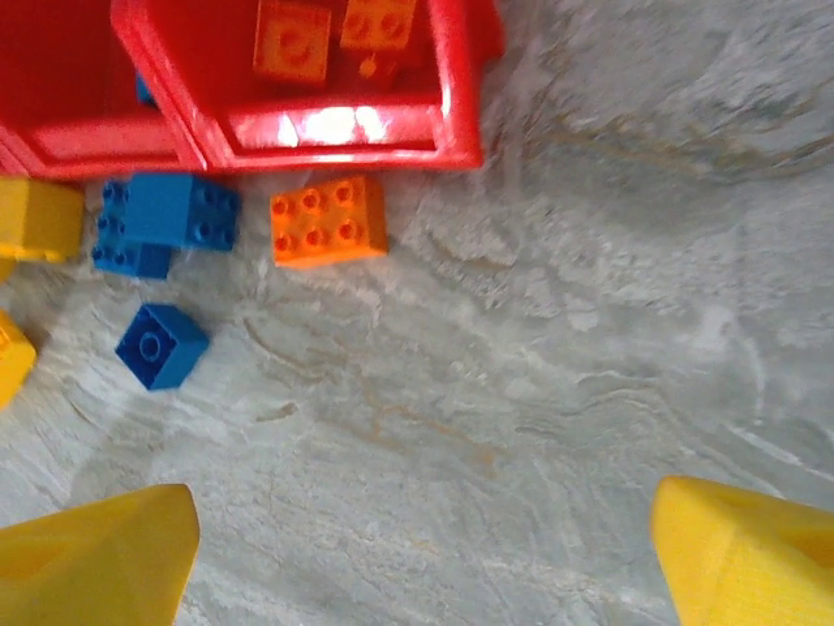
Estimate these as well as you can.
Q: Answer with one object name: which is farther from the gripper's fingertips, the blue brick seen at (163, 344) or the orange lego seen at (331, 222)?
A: blue brick
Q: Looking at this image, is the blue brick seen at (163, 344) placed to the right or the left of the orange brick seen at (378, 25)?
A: left
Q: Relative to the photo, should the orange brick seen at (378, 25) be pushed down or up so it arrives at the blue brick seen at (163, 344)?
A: down
